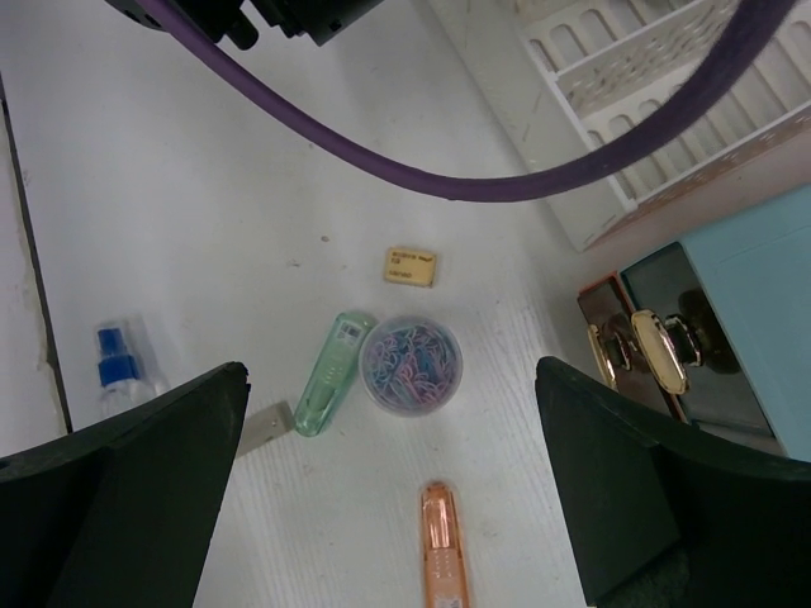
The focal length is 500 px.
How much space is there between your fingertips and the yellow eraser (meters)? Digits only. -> 0.190
